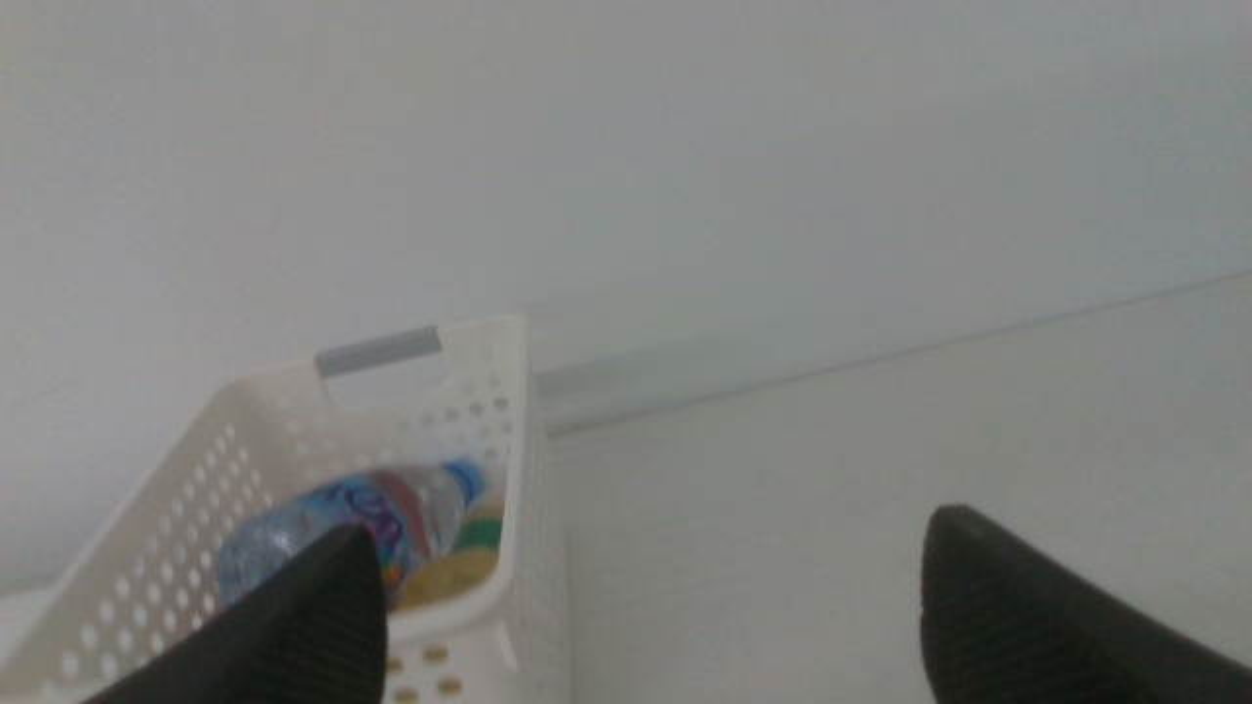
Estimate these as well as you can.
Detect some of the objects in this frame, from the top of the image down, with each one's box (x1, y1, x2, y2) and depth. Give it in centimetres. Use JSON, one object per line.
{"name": "white plastic basket", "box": [0, 317, 569, 704], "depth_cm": 37.5}
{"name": "clear plastic bottle", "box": [217, 462, 485, 604], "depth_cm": 42.9}

